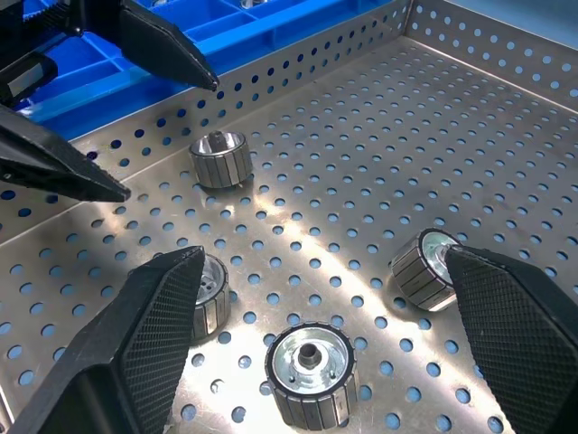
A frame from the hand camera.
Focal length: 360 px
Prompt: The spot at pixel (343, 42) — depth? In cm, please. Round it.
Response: 33 centimetres

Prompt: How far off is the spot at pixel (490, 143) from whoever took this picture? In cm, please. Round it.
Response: 28 centimetres

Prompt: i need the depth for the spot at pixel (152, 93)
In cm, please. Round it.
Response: 22 centimetres

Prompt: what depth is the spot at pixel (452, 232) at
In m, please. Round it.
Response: 0.23 metres

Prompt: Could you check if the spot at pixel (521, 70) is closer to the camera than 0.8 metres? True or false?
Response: True

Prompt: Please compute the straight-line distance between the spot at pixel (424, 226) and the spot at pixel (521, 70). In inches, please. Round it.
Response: 8 inches

